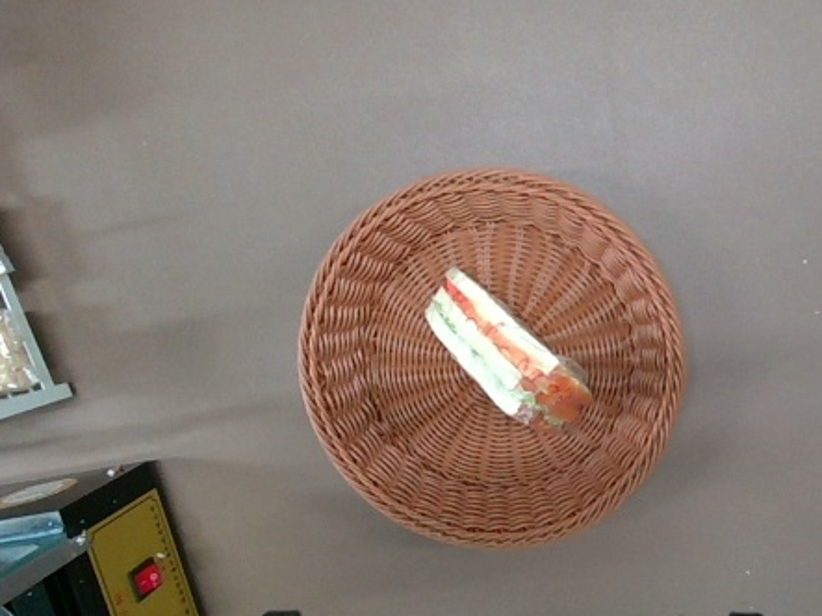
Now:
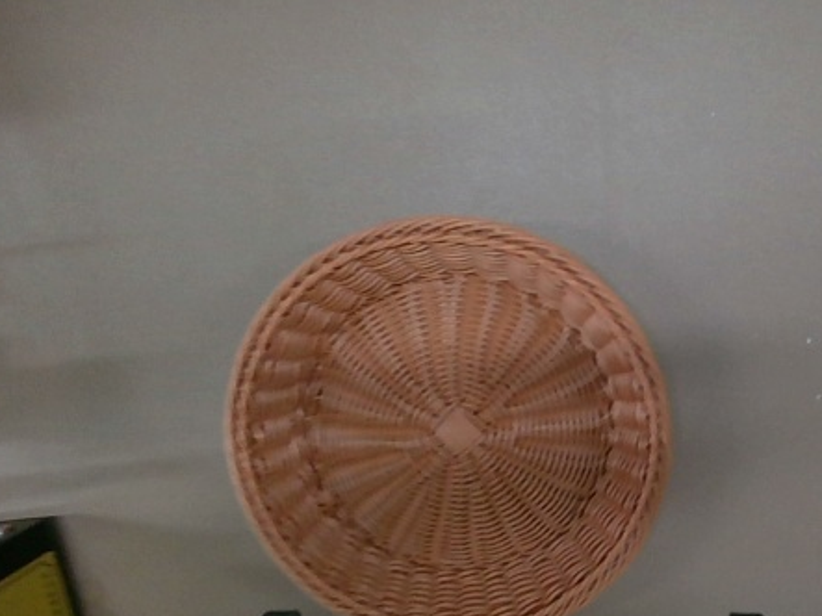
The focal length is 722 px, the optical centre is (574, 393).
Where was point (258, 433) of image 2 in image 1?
[326, 370]
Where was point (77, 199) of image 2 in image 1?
[159, 180]
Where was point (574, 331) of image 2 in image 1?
[594, 265]
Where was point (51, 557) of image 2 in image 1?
[155, 494]
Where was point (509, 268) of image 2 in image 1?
[533, 211]
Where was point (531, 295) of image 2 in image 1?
[554, 236]
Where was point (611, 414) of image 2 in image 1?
[631, 337]
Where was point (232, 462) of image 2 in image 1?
[306, 396]
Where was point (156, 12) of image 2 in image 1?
[217, 12]
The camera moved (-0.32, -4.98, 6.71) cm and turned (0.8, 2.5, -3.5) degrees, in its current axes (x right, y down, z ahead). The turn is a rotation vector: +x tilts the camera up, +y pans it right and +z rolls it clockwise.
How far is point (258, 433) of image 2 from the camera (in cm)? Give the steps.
In image 1: (326, 370)
Lens distortion: small
With the camera's turn undone = (326, 370) rotated by (-0.8, -2.5, 3.5) degrees = (292, 363)
Parallax in y = 363 − 433 = -70 px
Pixels from centre = 363 − 393 = -30 px
Depth = (focal length × move down − pixels from centre × move ahead) / parallax = (722 × (-4.98) − (-30) × 6.71) / (-70) = (-3595.56 − (-201.3)) / (-70) = -3394.26 / (-70) = 48.5 cm
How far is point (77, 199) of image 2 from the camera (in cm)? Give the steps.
In image 1: (159, 180)
Lens distortion: small
With the camera's turn undone = (159, 180) rotated by (-0.8, -2.5, 3.5) degrees = (132, 159)
Parallax in x = 132 − 77 = 55 px
Pixels from centre = 132 − 574 = -442 px
Depth = (focal length × move right − pixels from centre × move ahead) / parallax = (722 × (-0.32) − (-442) × 6.71) / 55 = (-231.04 − (-2965.82)) / 55 = 2734.78 / 55 = 49.7 cm
